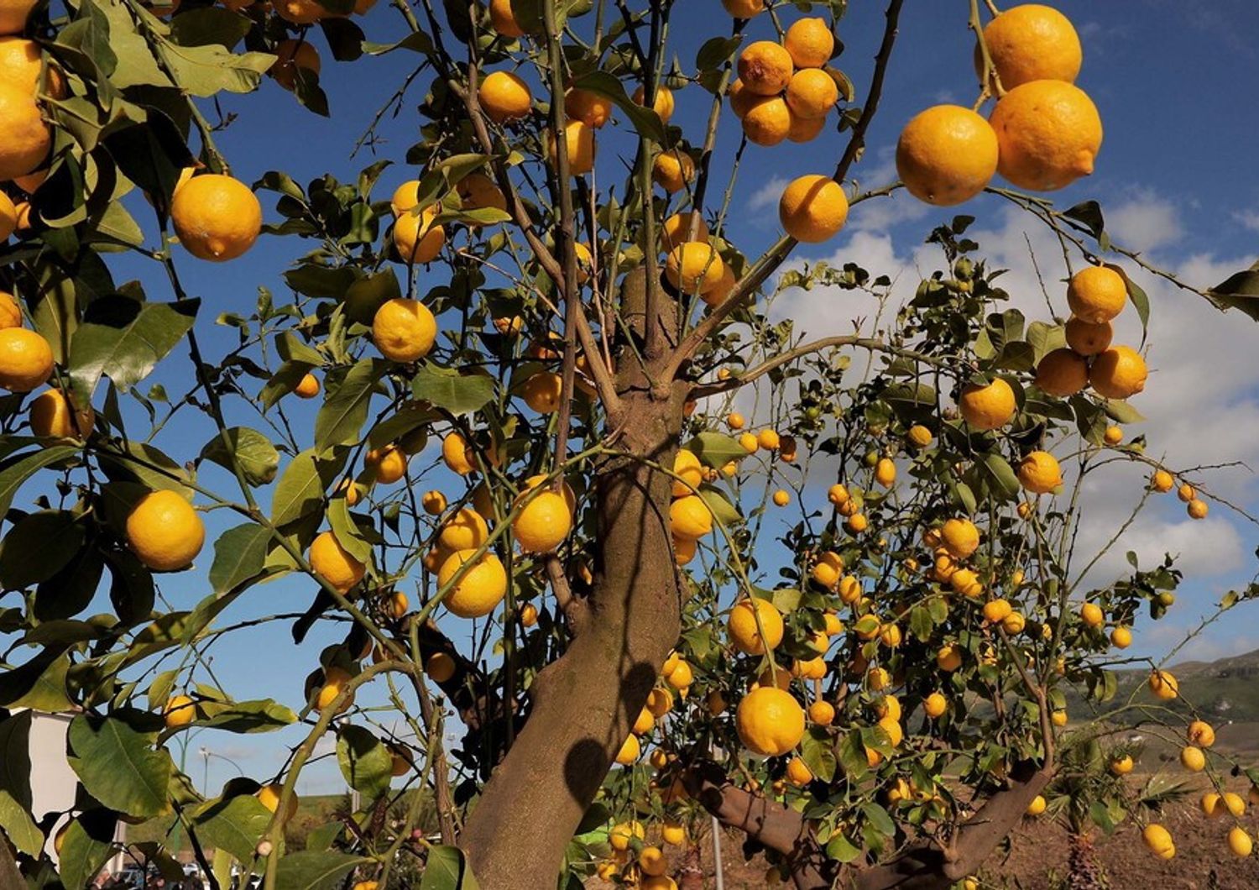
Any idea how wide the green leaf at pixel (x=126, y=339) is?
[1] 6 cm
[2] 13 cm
[1] 6 cm
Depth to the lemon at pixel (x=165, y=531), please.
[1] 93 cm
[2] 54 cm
[1] 93 cm
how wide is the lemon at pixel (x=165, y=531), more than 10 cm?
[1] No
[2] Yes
[1] No
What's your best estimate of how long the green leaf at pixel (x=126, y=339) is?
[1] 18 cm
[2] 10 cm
[2] 10 cm
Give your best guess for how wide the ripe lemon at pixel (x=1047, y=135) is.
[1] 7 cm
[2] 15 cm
[1] 7 cm
